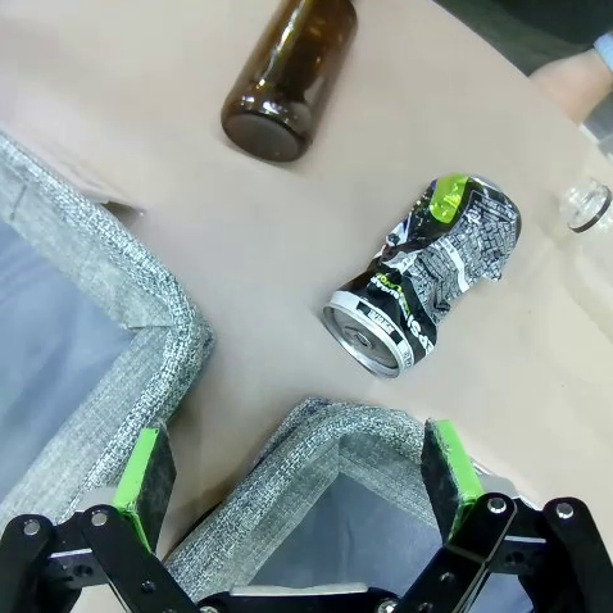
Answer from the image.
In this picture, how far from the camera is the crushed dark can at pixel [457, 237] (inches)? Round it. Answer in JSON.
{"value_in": 10}
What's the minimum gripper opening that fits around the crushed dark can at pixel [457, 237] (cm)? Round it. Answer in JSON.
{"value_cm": 5}
